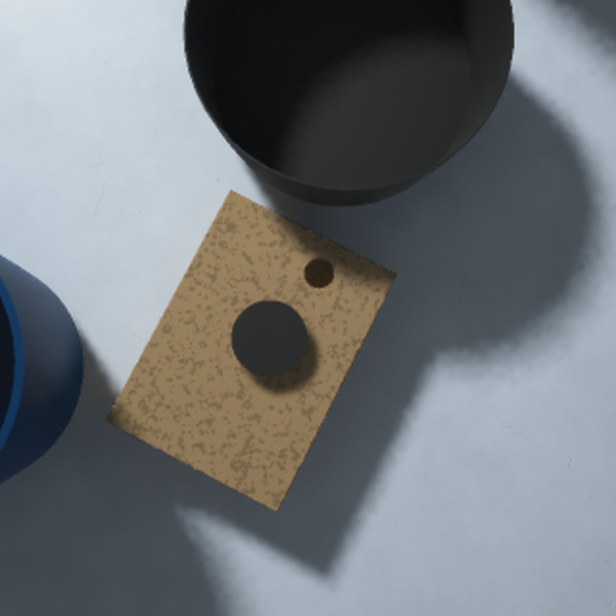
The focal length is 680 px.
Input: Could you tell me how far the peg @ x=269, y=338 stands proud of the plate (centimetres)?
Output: 0.6
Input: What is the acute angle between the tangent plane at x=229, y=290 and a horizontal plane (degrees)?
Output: 0
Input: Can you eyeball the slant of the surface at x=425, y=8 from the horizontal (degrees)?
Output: 0
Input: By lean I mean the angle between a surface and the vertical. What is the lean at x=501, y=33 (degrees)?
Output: 6
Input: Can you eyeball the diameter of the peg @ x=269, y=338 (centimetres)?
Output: 3.5
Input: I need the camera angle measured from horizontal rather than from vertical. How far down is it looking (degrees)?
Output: 85
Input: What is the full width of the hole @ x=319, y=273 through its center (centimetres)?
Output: 1.4
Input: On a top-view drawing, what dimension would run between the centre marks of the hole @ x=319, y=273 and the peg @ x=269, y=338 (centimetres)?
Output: 3.8
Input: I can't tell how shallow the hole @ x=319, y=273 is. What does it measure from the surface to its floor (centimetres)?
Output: 1.1
